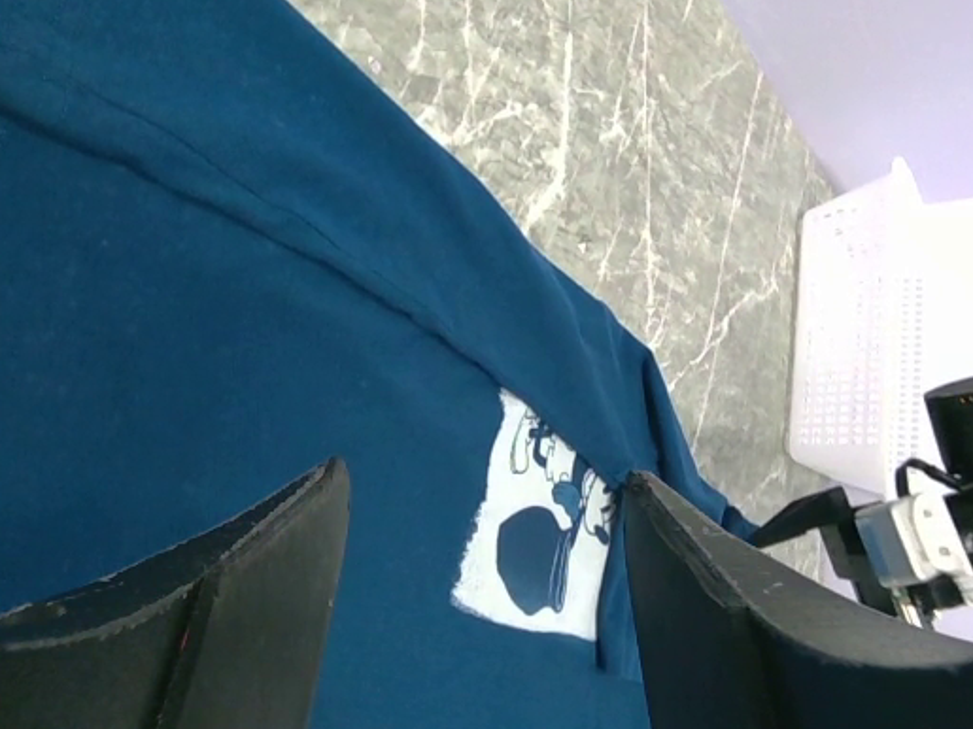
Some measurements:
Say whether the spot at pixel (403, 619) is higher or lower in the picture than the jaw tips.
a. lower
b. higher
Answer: a
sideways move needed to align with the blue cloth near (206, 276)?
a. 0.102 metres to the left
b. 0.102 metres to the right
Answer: a
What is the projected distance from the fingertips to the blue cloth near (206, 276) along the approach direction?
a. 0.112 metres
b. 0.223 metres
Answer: a
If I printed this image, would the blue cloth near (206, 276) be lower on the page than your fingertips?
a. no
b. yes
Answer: a
